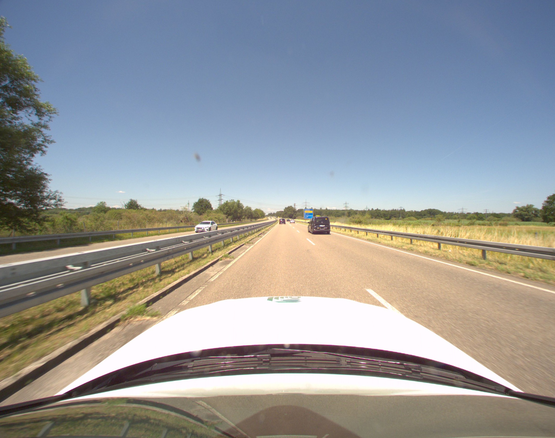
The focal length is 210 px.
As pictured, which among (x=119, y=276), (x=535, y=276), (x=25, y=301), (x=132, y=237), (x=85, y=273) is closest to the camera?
(x=25, y=301)

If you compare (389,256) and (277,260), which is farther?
(389,256)

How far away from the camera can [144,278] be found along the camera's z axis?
5.06 m

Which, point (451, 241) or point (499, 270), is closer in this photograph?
point (499, 270)

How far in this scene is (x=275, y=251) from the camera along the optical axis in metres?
9.62

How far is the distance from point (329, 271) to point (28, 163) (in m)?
19.7

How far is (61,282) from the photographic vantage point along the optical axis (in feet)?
9.49

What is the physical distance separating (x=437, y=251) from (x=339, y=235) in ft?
31.8

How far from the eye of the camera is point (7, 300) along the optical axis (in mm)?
2382

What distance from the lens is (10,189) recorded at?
1130 cm

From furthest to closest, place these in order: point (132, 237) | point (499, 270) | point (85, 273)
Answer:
point (132, 237) → point (499, 270) → point (85, 273)

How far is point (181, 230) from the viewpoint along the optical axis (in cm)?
2622

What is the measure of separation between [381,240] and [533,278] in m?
8.22

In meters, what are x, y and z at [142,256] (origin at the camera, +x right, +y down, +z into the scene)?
(-3.69, 1.02, 5.52)

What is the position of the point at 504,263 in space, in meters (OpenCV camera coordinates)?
(6.74, 1.37, 6.28)

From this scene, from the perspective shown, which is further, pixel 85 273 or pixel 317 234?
pixel 317 234

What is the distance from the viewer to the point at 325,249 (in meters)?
10.0

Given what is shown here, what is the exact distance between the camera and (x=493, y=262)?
6.29m

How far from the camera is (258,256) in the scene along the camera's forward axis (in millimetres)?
8427

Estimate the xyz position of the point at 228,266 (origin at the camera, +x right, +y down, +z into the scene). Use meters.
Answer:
(-1.69, 1.54, 6.62)

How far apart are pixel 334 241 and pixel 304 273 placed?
8031 mm

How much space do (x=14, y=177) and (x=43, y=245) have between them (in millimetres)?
3923

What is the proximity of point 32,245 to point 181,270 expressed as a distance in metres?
13.4
